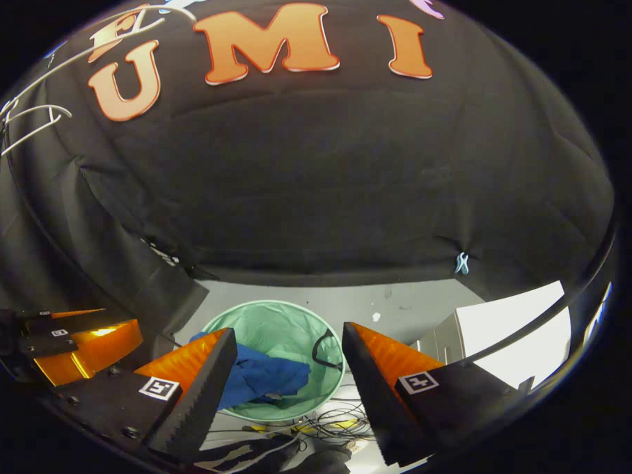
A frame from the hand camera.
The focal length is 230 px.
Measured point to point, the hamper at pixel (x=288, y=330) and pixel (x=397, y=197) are 65.5 centimetres apart.
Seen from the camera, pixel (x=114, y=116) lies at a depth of 42.1 centimetres.
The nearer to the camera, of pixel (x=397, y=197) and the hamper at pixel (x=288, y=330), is the hamper at pixel (x=288, y=330).
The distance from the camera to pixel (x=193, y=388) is 6.8 centimetres.
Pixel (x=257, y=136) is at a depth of 60.4 centimetres.
